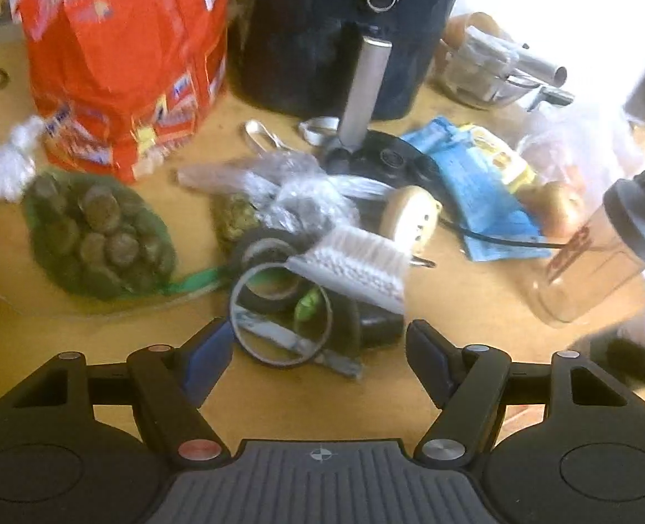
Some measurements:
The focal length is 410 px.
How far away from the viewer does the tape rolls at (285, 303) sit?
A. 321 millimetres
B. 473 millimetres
A
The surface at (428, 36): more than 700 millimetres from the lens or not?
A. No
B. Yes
A
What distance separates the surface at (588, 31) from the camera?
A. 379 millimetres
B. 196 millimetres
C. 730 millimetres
C
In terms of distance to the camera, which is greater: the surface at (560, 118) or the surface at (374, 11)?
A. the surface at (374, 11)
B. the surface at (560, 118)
B
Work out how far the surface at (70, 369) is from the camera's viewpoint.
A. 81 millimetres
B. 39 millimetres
A
